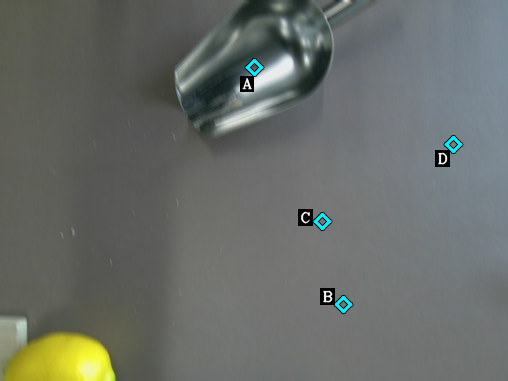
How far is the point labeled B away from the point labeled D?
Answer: Roughly 19.2cm.
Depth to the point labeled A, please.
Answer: Roughly 32.5cm.
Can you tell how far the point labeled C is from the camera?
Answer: Roughly 35.8cm.
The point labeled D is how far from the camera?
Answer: Roughly 36.2cm.
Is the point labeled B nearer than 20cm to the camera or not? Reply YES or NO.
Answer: NO.
